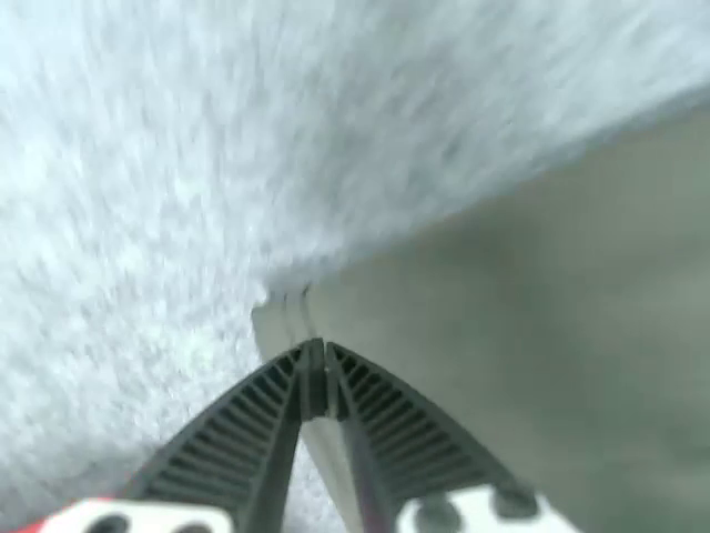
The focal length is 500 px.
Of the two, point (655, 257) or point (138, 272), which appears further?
point (138, 272)

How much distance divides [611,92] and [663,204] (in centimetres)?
3.9

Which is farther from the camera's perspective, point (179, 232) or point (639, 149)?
point (179, 232)

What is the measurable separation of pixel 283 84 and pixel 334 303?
75 millimetres

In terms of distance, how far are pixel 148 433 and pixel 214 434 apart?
4.49 inches

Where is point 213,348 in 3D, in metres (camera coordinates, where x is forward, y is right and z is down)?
(0.183, -0.051, 0.029)

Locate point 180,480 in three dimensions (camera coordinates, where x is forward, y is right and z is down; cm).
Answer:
(8.2, -2.8, 3.5)

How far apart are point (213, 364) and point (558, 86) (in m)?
0.150

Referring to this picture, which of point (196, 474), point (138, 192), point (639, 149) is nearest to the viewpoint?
point (196, 474)

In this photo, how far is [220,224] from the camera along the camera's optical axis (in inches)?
6.94

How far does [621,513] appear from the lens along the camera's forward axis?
0.172m

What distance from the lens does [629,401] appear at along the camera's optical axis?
6.57 inches

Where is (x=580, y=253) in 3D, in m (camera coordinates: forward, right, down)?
(0.163, 0.074, -0.005)

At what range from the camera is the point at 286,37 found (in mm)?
164

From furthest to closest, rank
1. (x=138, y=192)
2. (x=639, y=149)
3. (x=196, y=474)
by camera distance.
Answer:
(x=138, y=192), (x=639, y=149), (x=196, y=474)

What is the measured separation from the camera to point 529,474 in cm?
17.5

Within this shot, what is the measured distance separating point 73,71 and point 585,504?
0.232 m

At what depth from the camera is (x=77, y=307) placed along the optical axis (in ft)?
0.613

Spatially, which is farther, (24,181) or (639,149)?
(24,181)

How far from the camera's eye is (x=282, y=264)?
176 millimetres

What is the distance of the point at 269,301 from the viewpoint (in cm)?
17.8

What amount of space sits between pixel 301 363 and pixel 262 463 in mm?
34

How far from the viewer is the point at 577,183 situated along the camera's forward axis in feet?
0.525
